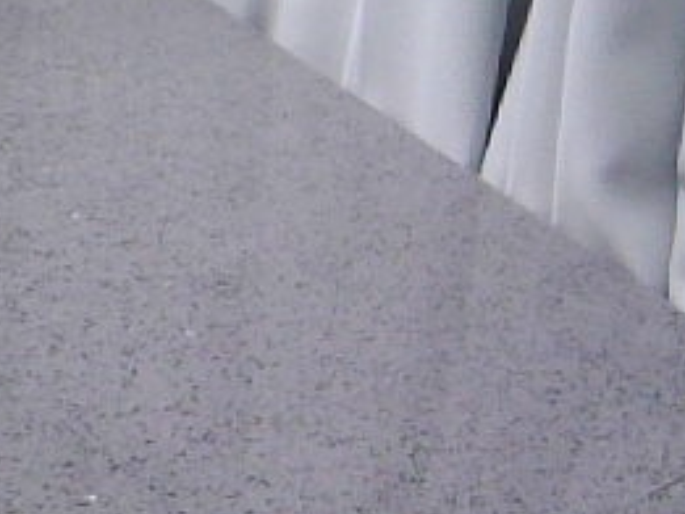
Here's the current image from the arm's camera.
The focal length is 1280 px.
What's the range from the camera to the spot at pixel 221,150 in centimetres?
=> 62.4
does the camera sit more than 90 cm from the spot at pixel 534,266
=> no
For this image, determine the depth of the spot at pixel 276,289. Report lengths in centimetres.
=> 52.8
What's the depth to the spot at pixel 316,418 in centimetres?
=> 46.4
What is the true 3D distance from the spot at pixel 484,342 to the spot at pixel 570,376 in centimetres?
=> 3.6
How far does the spot at pixel 570,376 lie from the point of view of this shot in centimetres?
=> 50.5
Say which is more distant from the camera: the spot at pixel 484,342 or the spot at pixel 192,475.
=> spot at pixel 484,342
